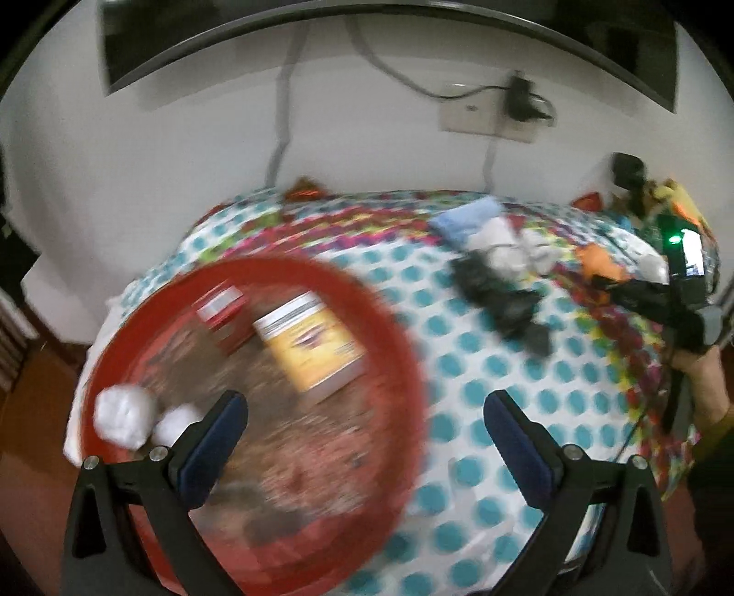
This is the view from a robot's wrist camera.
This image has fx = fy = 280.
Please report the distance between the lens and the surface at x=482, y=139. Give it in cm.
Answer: 37.8 cm.
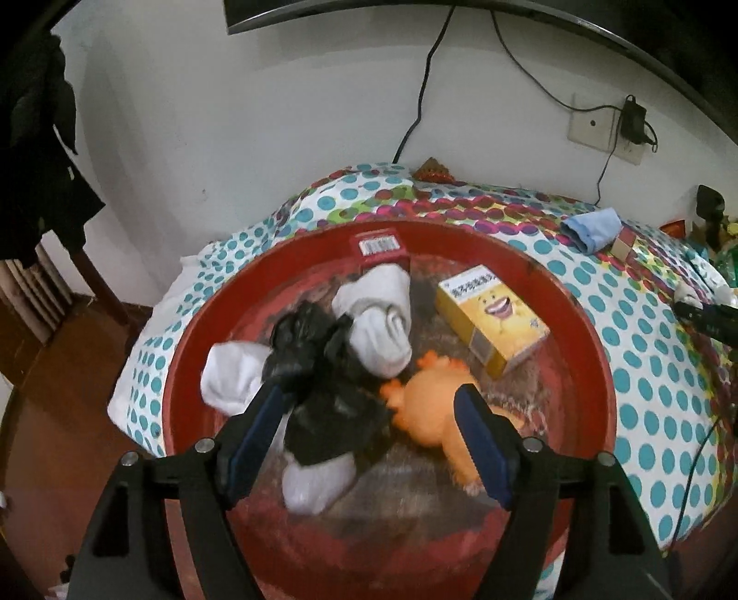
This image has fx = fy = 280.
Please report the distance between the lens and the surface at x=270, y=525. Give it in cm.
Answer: 13.5 cm.
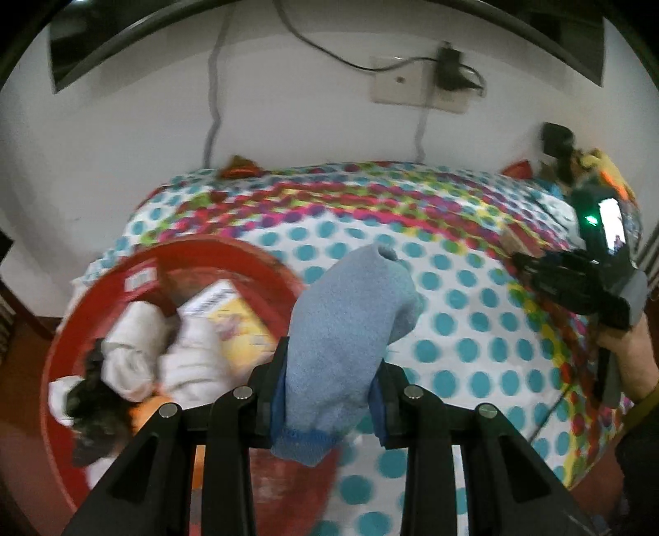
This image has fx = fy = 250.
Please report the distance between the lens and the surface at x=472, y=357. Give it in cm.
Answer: 19.2 cm.
